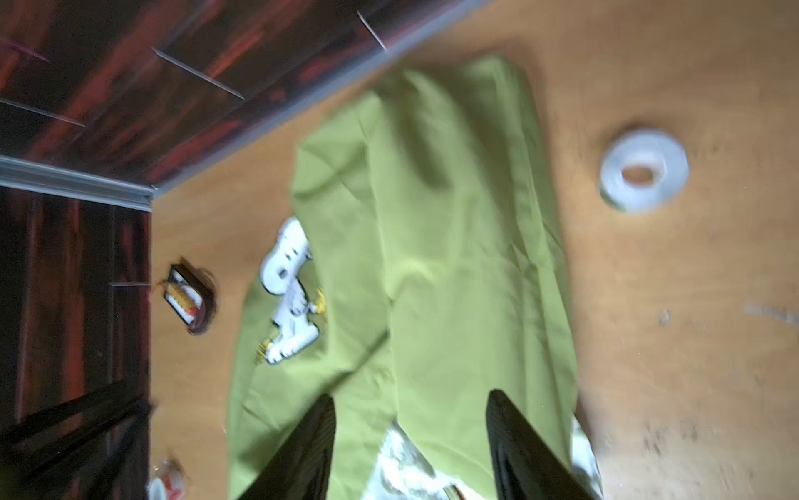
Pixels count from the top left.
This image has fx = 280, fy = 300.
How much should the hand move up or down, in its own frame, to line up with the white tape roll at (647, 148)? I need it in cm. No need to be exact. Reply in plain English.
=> In the tool frame, the vertical correction needed to align with the white tape roll at (647, 148) is 5 centimeters up.
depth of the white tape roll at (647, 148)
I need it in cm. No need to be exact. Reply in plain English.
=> The distance from the camera to the white tape roll at (647, 148) is 21 centimeters.
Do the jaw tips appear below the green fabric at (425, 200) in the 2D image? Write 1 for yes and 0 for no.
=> 1.
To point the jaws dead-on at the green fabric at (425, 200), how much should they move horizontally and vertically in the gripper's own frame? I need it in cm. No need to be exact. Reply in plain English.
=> To aim the arm at the green fabric at (425, 200), jog it 2 centimeters to the right and 1 centimeter up.
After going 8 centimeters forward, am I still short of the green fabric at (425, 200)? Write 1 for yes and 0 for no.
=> 1
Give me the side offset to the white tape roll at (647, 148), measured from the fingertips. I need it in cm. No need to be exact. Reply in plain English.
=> Laterally, the white tape roll at (647, 148) lies away from the gripper tips by 19 centimeters to the right.
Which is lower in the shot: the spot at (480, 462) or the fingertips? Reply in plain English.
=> The spot at (480, 462) is lower in the shot.
